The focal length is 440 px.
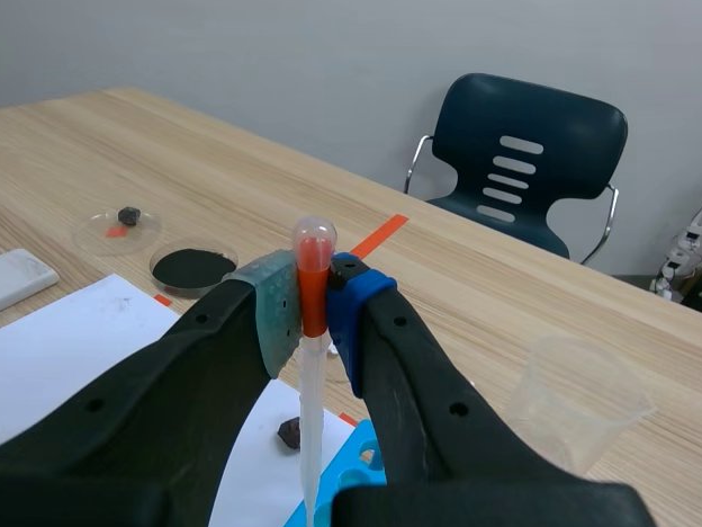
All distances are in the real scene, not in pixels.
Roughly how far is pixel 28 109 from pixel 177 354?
34.91 inches

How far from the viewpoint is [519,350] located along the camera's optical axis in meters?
0.441

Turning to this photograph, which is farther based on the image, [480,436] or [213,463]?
[213,463]

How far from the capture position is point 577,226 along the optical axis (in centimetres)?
155.1

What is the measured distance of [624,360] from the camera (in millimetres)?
448

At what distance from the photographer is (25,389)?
0.336 m

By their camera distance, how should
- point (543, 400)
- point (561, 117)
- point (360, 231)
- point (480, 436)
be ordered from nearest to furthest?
point (480, 436) < point (543, 400) < point (360, 231) < point (561, 117)

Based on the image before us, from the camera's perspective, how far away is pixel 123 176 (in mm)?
607

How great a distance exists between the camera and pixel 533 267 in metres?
0.564

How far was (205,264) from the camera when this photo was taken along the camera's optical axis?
1.578 ft

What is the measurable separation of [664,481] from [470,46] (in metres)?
1.084

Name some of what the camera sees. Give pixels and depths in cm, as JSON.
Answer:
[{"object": "black-powder dish", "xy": [192, 266], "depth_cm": 47.7}]

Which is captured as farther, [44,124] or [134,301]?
[44,124]

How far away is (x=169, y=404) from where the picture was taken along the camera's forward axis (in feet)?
0.227

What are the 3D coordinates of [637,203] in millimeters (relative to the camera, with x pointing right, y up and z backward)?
(1010, 213, -1524)

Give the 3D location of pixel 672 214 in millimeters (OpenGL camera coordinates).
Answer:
(1167, 178, -1566)

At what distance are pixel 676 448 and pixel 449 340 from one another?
211 millimetres

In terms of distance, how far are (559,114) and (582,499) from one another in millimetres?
1200
